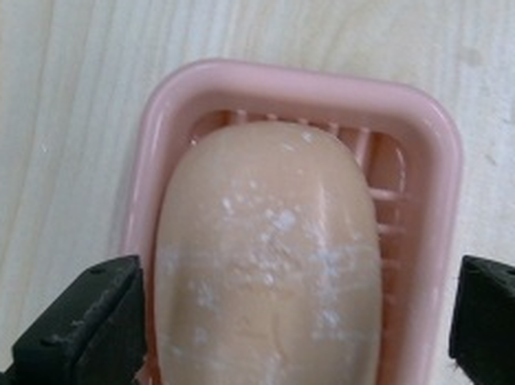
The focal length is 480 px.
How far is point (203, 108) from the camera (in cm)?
13.7
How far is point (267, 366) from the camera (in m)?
0.113
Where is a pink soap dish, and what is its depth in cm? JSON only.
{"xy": [392, 124], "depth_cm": 12.9}
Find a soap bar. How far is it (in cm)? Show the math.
Location: (269, 254)
Edge pixels: (155, 299), (379, 299)
Span in pixels = 379 - 155 = 224 px
True span: about 5.6 cm
Distance from the camera = focal length * true span / span in pixels = 480 * 5.6 / 224 = 12.0 cm
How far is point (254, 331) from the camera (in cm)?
11.3
